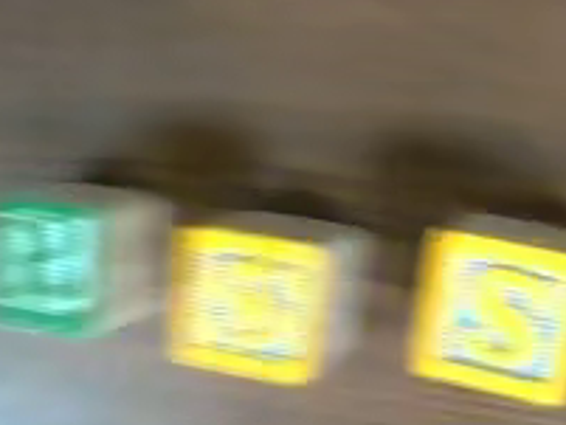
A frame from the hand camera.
So how far away from us is the spot at pixel (260, 46) in this picture? Use cm. Reply in plain English.
Answer: The estimated depth of the spot at pixel (260, 46) from the camera is 22.0 cm.
How far is the spot at pixel (547, 277) from where the picture was taken? Use cm. Reply in plain English.
Answer: Looking through the camera, the spot at pixel (547, 277) is about 17.1 cm away.
Tell which is farther away: the spot at pixel (26, 406) or the spot at pixel (544, 336). Reply in plain English.
Answer: Ranking the spot at pixel (26, 406) and the spot at pixel (544, 336) by depth, the farther comes out as the spot at pixel (26, 406).
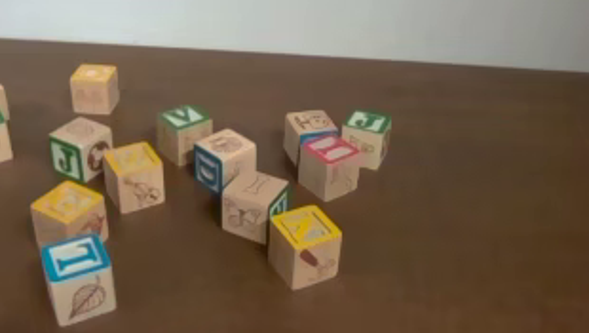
So how far away from us is the spot at pixel (407, 14) in this picture? Use cm. Reply in plain English.
Answer: The estimated depth of the spot at pixel (407, 14) from the camera is 59.7 cm.
How far is the spot at pixel (173, 212) from where the picture was taken? Use cm. Reply in plain English.
Answer: Looking through the camera, the spot at pixel (173, 212) is about 39.5 cm away.
Tell which is farther away: the spot at pixel (574, 195) or the spot at pixel (37, 229). Reply in plain English.
Answer: Ranking the spot at pixel (574, 195) and the spot at pixel (37, 229) by depth, the farther comes out as the spot at pixel (574, 195).
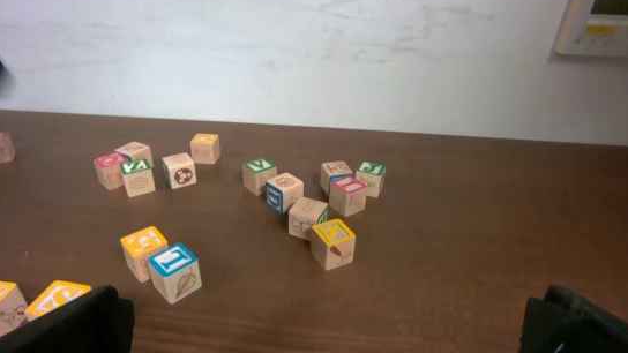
So how far away from us is the spot at pixel (177, 270) in this picture? Use cm. Reply in plain English.
Answer: The estimated depth of the spot at pixel (177, 270) from the camera is 28.9 cm.
How far is the spot at pixel (494, 74) from where the picture was taken? Use cm. Reply in plain English.
Answer: Looking through the camera, the spot at pixel (494, 74) is about 56.4 cm away.
Tell which is farther away: the spot at pixel (276, 69) or the spot at pixel (31, 211). Reply in plain English.
Answer: Ranking the spot at pixel (276, 69) and the spot at pixel (31, 211) by depth, the farther comes out as the spot at pixel (276, 69).
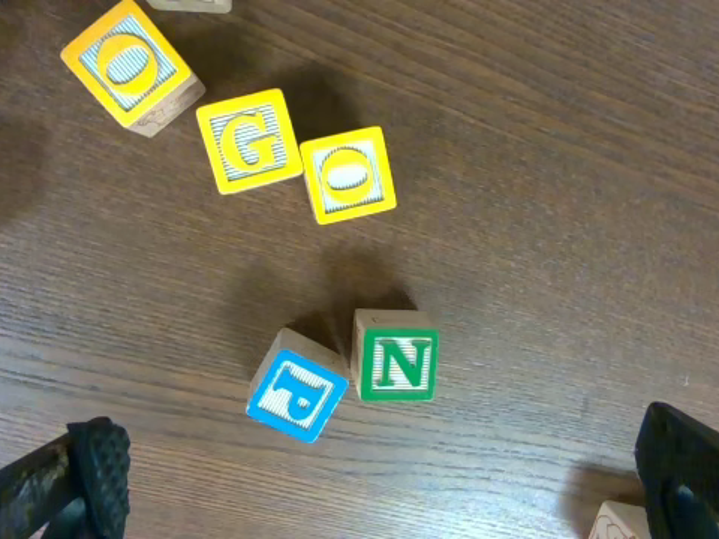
So how far away from us is the spot at pixel (689, 270) in this picture? Use cm. Reply in plain English.
Answer: The estimated depth of the spot at pixel (689, 270) from the camera is 23.3 cm.
How far is the spot at pixel (207, 291) from where the picture was taken? Use cm. Reply in plain English.
Answer: Looking through the camera, the spot at pixel (207, 291) is about 20.6 cm away.
